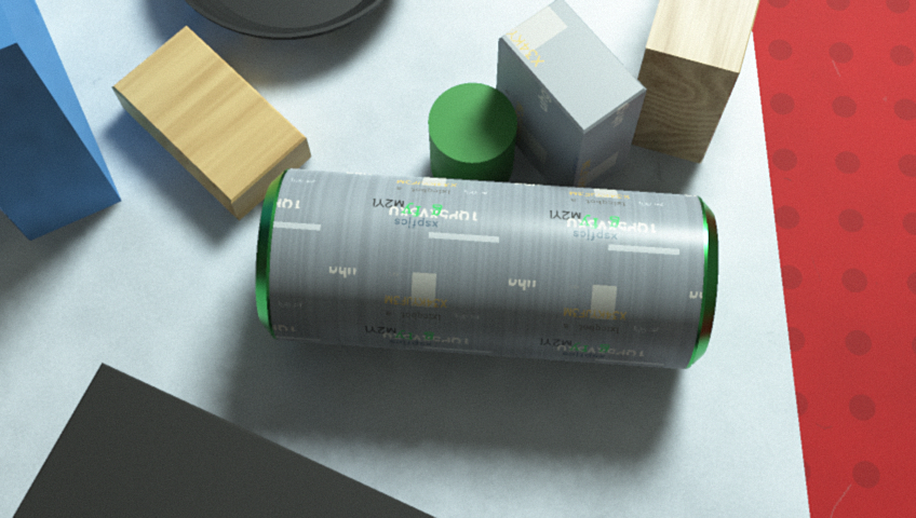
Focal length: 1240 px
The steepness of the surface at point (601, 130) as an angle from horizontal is 90 deg.
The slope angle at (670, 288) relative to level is 24 deg.
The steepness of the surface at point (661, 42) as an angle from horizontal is 0 deg.
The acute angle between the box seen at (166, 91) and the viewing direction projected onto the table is 45 deg.
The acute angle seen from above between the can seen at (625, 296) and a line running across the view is 4 deg.
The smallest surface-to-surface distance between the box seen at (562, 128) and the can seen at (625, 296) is 0.7 centimetres.
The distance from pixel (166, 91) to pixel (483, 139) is 10.9 centimetres.
